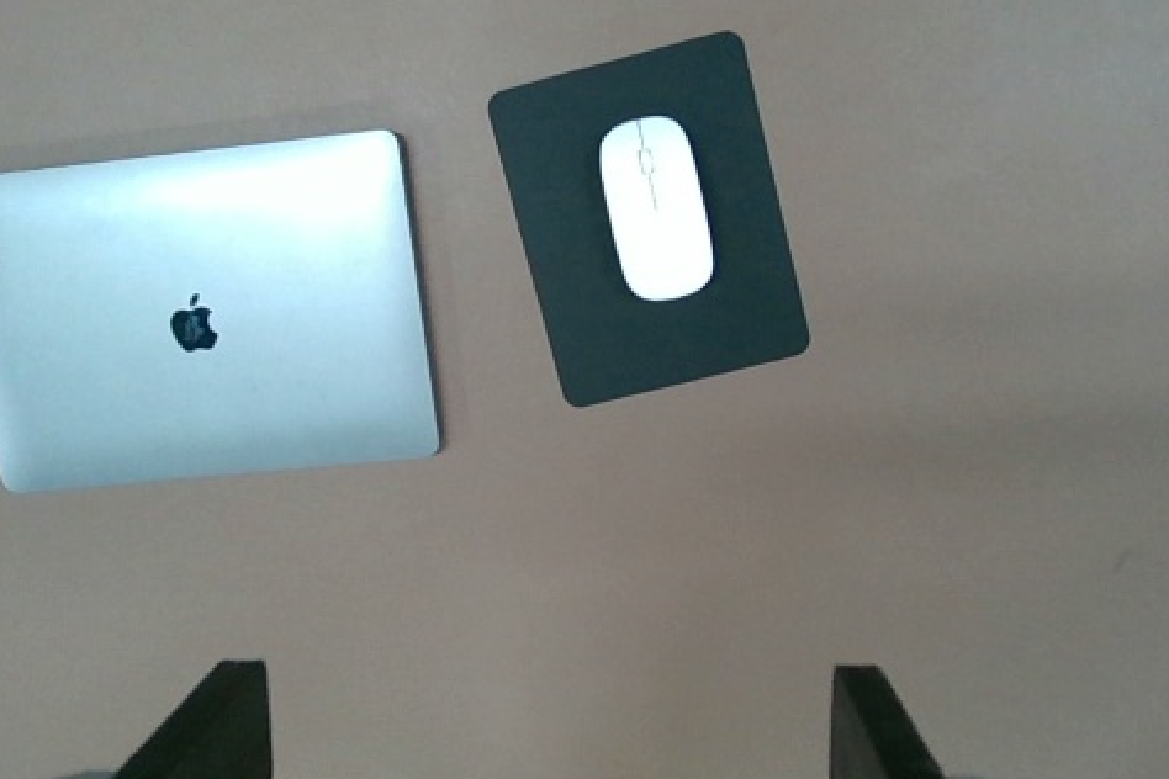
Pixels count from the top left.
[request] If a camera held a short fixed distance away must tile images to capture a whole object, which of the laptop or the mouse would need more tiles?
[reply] The laptop.
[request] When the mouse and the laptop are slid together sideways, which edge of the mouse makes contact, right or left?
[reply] Left.
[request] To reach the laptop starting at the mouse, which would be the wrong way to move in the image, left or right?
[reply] Right.
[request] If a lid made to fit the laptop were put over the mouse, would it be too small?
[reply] No.
